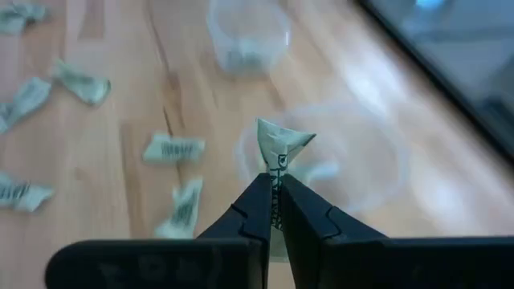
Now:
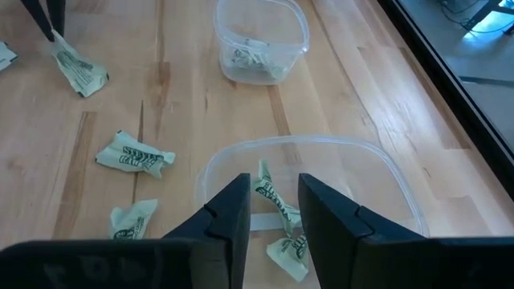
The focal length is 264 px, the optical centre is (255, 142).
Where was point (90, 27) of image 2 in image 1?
[99, 53]
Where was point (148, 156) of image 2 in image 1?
[183, 147]
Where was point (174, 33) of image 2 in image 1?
[171, 45]
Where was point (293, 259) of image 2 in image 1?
hidden
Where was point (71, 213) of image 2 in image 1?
[137, 202]
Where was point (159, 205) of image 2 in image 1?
[204, 183]
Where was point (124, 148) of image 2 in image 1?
[163, 145]
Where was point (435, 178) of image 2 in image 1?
[410, 124]
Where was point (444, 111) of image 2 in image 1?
[408, 70]
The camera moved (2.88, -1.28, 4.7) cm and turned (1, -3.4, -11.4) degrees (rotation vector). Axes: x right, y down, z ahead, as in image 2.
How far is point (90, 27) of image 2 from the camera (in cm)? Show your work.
In image 1: (99, 53)
Lens distortion: small
With the camera's turn undone = (99, 53) rotated by (-1, 3.4, 11.4) degrees = (139, 34)
Parallax in x = 139 - 90 = 49 px
Pixels from centre = 139 - 255 = -116 px
Depth = (focal length * move right - pixels from centre * move ahead) / parallax = (264 * 2.88 - (-116) * 4.7) / 49 = (760.32 - (-545.2)) / 49 = 1305.52 / 49 = 26.6 cm
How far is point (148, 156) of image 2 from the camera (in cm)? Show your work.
In image 1: (183, 147)
Lens distortion: small
With the camera's turn undone = (183, 147) rotated by (-1, 3.4, 11.4) degrees = (199, 139)
Parallax in x = 199 - 148 = 51 px
Pixels from centre = 199 - 255 = -56 px
Depth = (focal length * move right - pixels from centre * move ahead) / parallax = (264 * 2.88 - (-56) * 4.7) / 51 = (760.32 - (-263.2)) / 51 = 1023.52 / 51 = 20.1 cm
